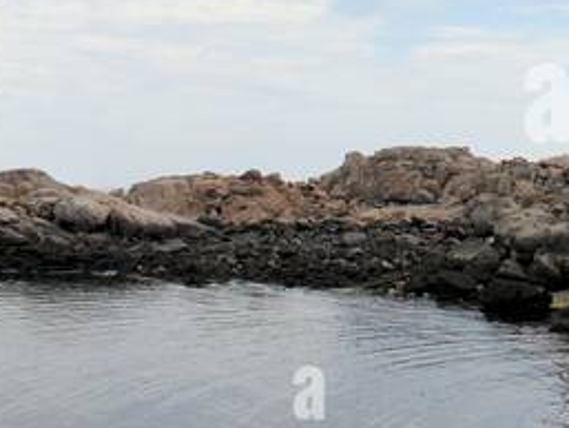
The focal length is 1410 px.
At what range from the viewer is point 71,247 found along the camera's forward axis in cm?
6272

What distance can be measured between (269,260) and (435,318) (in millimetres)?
17272

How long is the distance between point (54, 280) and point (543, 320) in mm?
22770

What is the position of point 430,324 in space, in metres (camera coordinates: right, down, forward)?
(4.11, 3.13, 40.03)

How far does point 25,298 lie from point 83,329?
9.26m

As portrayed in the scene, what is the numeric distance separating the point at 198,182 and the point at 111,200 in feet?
38.1

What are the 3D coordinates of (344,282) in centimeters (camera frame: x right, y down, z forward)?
(222, 246, 5166)

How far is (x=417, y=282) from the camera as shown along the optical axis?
1886 inches

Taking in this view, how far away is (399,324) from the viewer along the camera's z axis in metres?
40.3

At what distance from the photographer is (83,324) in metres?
42.6

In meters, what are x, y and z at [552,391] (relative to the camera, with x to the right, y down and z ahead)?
(5.46, 3.67, 28.73)

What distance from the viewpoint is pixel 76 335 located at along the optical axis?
40.1 metres

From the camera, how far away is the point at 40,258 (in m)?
60.4

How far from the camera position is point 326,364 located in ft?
110

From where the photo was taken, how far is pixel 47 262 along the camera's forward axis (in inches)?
2347

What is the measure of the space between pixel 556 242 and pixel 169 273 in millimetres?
17322

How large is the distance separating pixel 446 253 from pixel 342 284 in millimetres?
6109

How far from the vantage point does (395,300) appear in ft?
153
